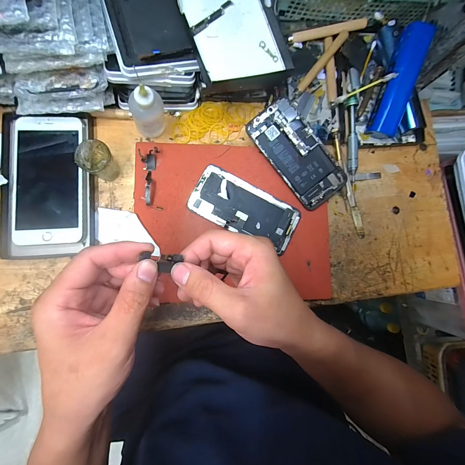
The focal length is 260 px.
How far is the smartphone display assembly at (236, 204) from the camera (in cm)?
33.5
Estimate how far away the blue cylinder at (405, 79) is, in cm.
34.1
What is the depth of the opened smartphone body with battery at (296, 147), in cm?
33.8
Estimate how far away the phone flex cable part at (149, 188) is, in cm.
31.7
